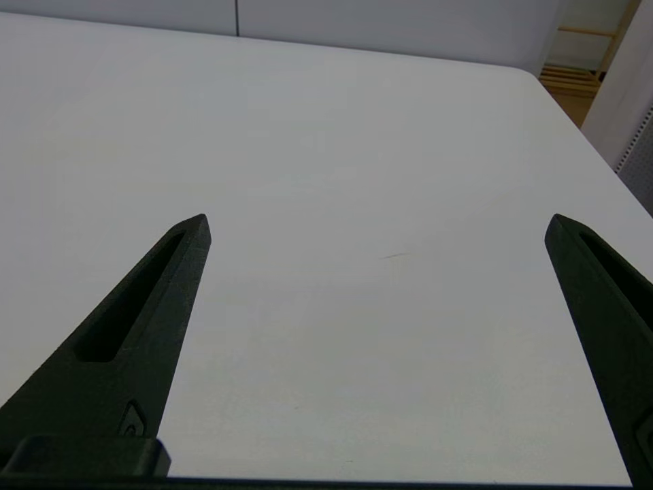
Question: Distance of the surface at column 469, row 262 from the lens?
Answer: 27.4 cm.

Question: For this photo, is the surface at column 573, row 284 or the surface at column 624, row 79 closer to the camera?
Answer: The surface at column 573, row 284.

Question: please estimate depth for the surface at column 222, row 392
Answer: 19.4 cm.

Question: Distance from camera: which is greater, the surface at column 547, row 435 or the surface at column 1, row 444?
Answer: The surface at column 547, row 435.

